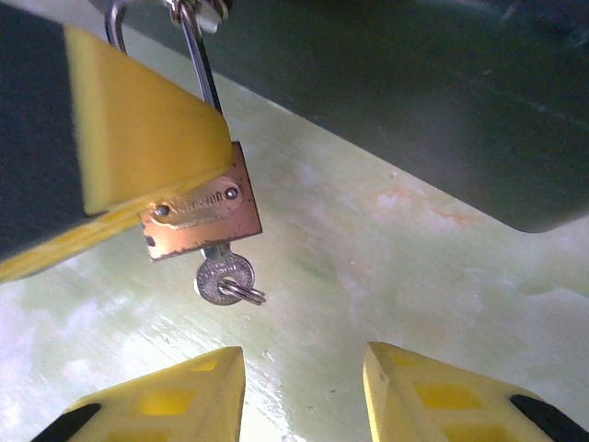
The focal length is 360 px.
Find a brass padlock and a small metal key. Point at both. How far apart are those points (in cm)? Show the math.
Brass padlock: at (198, 216), depth ≈ 9.1 cm
Small metal key: at (224, 275), depth ≈ 9.8 cm
Offset in the image plane ≈ 1.7 cm
Depth offset = 9.8 − 9.1 = 0.7 cm
Total distance = √(offset in the image plane² + depth offset²) = √(1.7² + 0.7²) = 1.8 cm
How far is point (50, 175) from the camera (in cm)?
6.2
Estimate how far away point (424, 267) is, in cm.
12.4
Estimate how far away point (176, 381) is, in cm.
7.2
